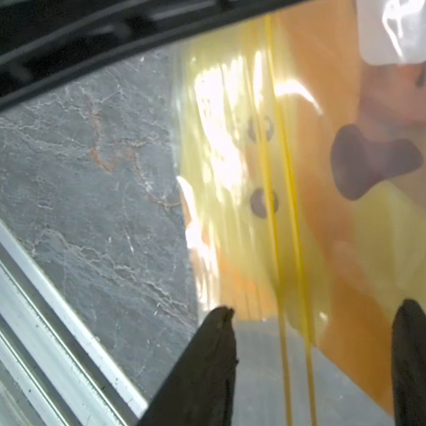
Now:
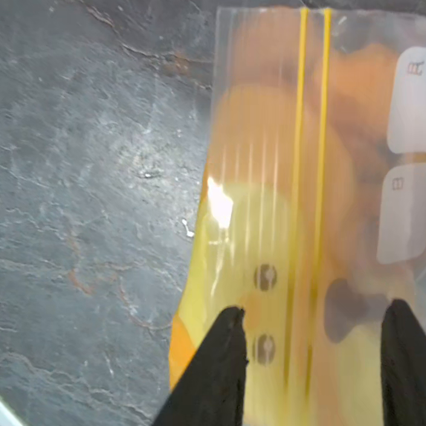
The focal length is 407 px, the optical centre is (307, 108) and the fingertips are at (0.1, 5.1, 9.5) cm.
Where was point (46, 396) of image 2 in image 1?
[78, 271]
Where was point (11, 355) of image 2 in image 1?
[48, 231]
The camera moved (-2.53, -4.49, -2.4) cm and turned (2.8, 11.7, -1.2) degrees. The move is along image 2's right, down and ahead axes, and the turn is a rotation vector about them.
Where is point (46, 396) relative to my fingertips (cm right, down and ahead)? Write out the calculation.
Match in image 1: (78, 271)
Lens distortion: small
Corrected for the turn = (78, 271) rotated by (-2.8, -11.7, 1.2) degrees = (-60, 316)
Shift in x = -60 - 46 = -106 px
Pixels from centre = -60 - 307 = -367 px
Depth = (focal length * move right - pixels from centre * move ahead) / shift = (407 * (-2.53) - (-367) * (-2.4)) / (-106) = (-1029.71 - 880.8) / (-106) = -1910.51 / (-106) = 18.0 cm
Right of the camera ≈ -11.6 cm
Down from the camera ≈ 11.9 cm
From the fingertips = (right, down, depth) - fingertips = (-11.6, 11.9, 18.0) - (0.1, 5.1, 9.5) = (-11.7, 6.8, 8.5) cm
Is that point where the fingertips would close? no
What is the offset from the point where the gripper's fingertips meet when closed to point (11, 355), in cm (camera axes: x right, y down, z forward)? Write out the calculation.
Match in image 1: (48, 231)
Lens distortion: small
Corrected for the turn = (48, 231) rotated by (-2.8, -11.7, 1.2) degrees = (-98, 270)
Shift in x = -98 - 11 = -109 px
Pixels from centre = -98 - 307 = -405 px
Depth = (focal length * move right - pixels from centre * move ahead) / shift = (407 * (-2.53) - (-405) * (-2.4)) / (-109) = (-1029.71 - 972) / (-109) = -2001.71 / (-109) = 18.4 cm
Right of the camera ≈ -13.5 cm
Down from the camera ≈ 10.5 cm
From the fingertips = (right, down, depth) - fingertips = (-13.5, 10.5, 18.4) - (0.1, 5.1, 9.5) = (-13.6, 5.4, 8.9) cm
Is that point where the fingertips would close? no
